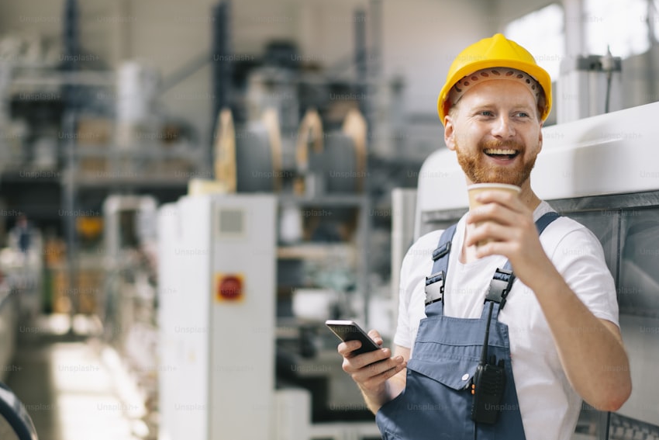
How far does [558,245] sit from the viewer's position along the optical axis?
1.37 meters

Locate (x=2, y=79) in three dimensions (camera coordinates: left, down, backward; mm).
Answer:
(4159, -1786, -9674)

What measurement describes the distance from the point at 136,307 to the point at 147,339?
171 centimetres

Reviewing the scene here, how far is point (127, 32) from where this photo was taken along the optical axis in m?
15.5

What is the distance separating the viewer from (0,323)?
25.2 feet

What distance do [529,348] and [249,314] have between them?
8.27 feet

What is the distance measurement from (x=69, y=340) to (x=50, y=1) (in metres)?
7.75

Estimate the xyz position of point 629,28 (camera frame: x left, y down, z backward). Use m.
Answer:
(-4.43, -2.82, -10.95)

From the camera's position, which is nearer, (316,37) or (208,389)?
(208,389)

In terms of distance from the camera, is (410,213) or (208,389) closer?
(410,213)

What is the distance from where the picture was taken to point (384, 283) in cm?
949

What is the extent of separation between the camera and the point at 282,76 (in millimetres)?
12829

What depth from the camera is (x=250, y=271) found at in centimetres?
377

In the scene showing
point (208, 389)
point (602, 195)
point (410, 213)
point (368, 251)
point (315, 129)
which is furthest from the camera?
point (315, 129)

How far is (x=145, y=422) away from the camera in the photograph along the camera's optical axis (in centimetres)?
519

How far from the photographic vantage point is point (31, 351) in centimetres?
962

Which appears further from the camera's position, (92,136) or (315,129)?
(92,136)

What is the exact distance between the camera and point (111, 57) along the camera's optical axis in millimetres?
15440

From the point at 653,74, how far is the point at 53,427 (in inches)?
343

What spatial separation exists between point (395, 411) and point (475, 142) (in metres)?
0.57

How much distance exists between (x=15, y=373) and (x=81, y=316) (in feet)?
15.9

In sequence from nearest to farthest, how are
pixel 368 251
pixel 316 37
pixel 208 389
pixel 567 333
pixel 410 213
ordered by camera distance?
1. pixel 567 333
2. pixel 410 213
3. pixel 208 389
4. pixel 368 251
5. pixel 316 37

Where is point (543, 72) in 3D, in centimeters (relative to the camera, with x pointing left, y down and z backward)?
(-44, -30, -153)
